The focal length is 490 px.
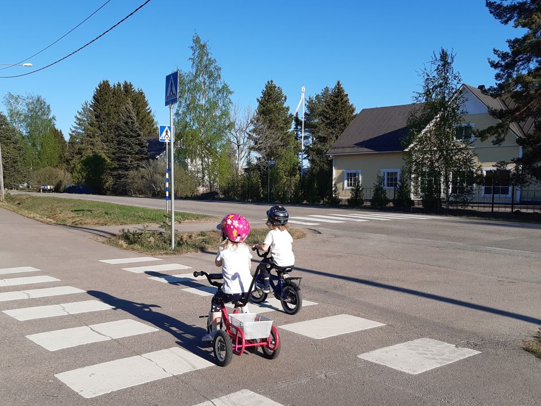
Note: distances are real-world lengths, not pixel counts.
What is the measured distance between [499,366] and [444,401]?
1116mm

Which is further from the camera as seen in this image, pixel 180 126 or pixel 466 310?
pixel 180 126

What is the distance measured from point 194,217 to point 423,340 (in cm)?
1566

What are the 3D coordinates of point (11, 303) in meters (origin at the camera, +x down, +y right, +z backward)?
(1.42, -3.69, -6.99)

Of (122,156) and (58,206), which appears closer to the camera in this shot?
(58,206)

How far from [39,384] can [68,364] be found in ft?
1.57

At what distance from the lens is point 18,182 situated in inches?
3025

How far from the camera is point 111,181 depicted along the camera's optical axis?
6197 cm

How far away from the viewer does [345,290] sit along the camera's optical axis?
26.5 ft

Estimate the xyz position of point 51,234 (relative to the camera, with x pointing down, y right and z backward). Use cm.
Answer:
(101, -699, -1567)

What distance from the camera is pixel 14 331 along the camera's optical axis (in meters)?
5.62

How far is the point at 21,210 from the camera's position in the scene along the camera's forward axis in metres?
26.6

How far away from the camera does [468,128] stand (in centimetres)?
2556

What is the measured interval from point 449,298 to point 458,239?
25.0 feet

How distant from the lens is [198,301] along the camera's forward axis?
23.7 ft

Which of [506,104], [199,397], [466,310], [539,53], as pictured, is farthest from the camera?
[506,104]

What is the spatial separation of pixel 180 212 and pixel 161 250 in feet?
34.2

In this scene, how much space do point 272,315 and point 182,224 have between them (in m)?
12.0

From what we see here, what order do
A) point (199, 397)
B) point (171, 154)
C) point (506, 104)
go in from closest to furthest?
1. point (199, 397)
2. point (171, 154)
3. point (506, 104)

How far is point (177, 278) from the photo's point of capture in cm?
903

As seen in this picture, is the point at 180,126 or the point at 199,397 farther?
the point at 180,126

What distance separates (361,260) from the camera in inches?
438

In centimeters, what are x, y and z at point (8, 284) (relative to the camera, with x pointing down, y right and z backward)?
(138, -444, -831)
